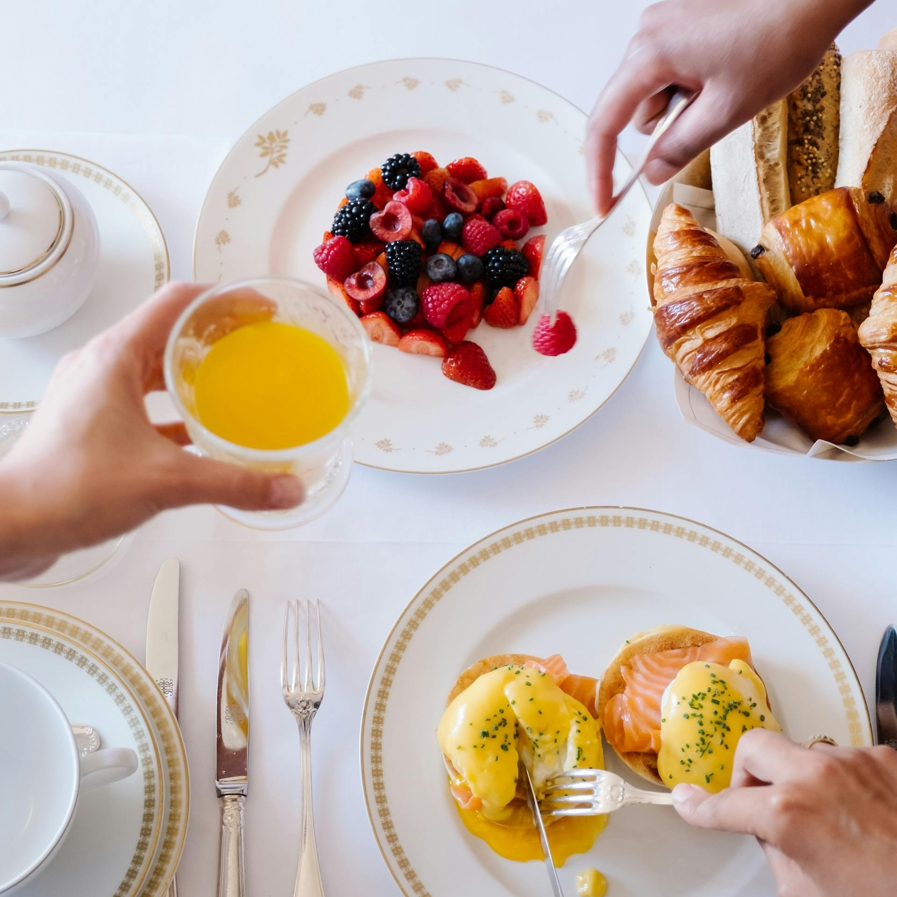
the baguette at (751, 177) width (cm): 4.4
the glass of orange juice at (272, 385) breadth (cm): 8.8
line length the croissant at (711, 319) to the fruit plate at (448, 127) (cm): 21.1
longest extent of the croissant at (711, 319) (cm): 13.1
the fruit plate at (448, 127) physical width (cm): 25.4
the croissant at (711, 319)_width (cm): 6.5
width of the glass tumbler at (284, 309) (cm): 8.8
